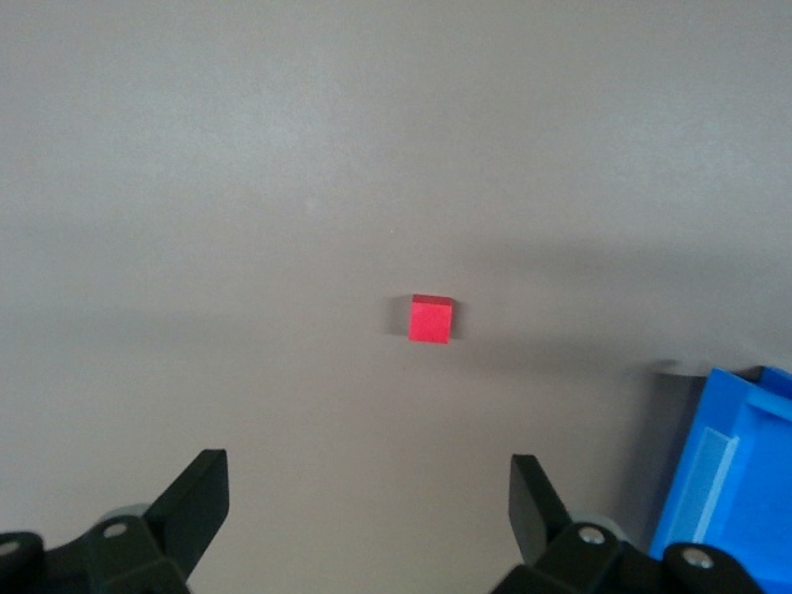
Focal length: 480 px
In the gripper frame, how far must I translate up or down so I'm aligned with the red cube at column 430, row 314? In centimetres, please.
Up: 3.0 cm
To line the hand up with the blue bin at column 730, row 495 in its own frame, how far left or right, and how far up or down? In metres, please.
Right: 0.282 m, down: 0.116 m
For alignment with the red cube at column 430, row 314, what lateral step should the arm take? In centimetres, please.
Right: 3.5 cm
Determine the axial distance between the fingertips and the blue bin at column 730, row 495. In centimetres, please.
Approximately 21.8 cm
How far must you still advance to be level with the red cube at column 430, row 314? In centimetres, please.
Approximately 24.4 cm
